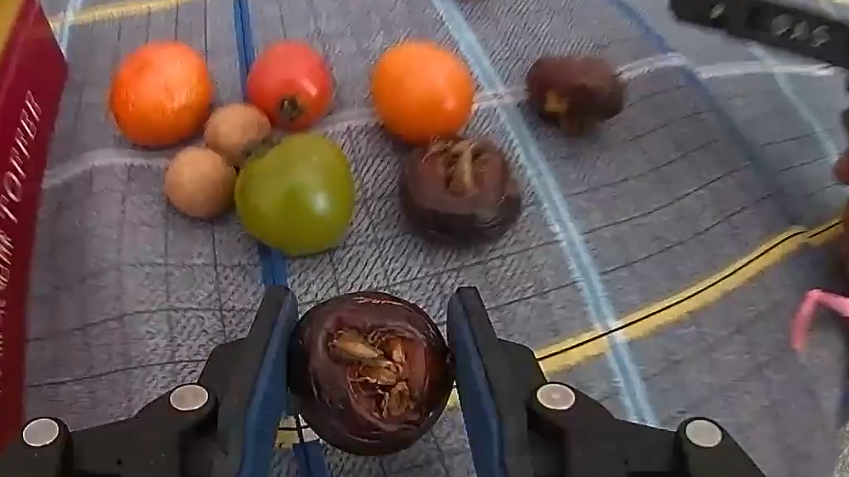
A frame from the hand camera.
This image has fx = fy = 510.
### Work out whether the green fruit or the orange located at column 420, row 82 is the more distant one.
The orange.

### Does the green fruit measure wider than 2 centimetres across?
Yes.

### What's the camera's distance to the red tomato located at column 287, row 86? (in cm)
17.9 centimetres, roughly.

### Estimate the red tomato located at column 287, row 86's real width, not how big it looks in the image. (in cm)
3.3 centimetres

